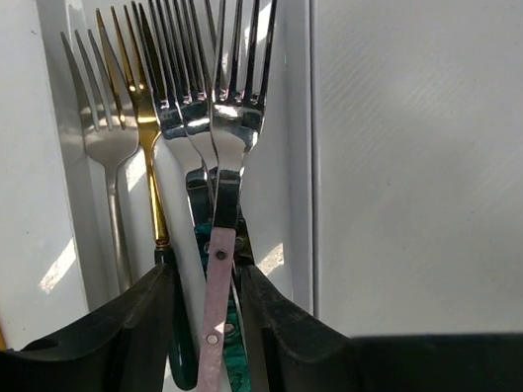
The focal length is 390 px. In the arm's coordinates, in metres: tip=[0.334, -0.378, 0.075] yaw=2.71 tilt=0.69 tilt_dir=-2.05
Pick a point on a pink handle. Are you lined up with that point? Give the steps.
Pink handle: at (222, 236)
Going straight down, the gripper lands at: (207, 248)
Error right in the image ≈ 0.008 m
Error up in the image ≈ 0.005 m
Image right, in the arm's axes = (cos(yaw), sin(yaw)) = (cos(2.71), sin(2.71)) = (-0.908, 0.418)
Image up, in the arm's axes = (-sin(yaw), cos(yaw)) = (-0.418, -0.908)
Move = error right × image right + error up × image up = 0.008 × (-0.908, 0.418) + 0.005 × (-0.418, -0.908) = (-0.009, -0.001) m
Goal = tip + move = (0.334, -0.378) + (-0.009, -0.001) = (0.325, -0.379) m
Distance to move = √((-0.009)² + (-0.001)²) = 0.009 m
Lined up (within 0.02 m)? 0.009 < 0.02, so yes
